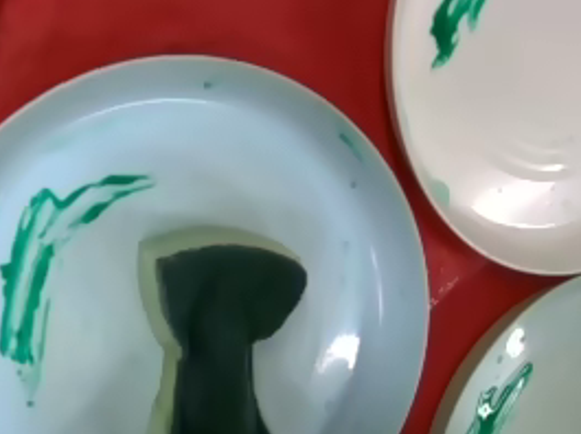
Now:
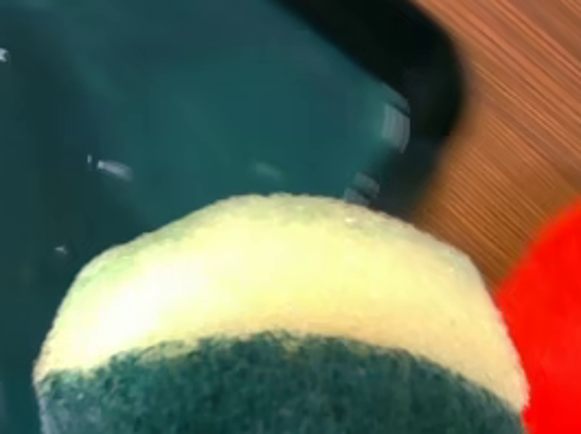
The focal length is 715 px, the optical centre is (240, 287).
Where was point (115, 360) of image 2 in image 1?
moved
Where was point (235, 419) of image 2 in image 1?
moved
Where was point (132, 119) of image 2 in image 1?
out of view
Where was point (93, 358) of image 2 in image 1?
moved
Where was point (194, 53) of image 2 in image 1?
out of view
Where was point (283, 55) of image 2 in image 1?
out of view
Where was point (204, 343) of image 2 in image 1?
moved
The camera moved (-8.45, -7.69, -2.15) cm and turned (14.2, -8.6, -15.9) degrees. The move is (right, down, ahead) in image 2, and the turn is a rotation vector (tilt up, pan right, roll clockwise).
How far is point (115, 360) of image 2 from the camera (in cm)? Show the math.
Same point in image 1: it moved, so can't triangulate
Depth by eye ~ 6.7 cm
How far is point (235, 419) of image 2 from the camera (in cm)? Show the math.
Same point in image 1: it moved, so can't triangulate
Depth by eye ~ 6.9 cm
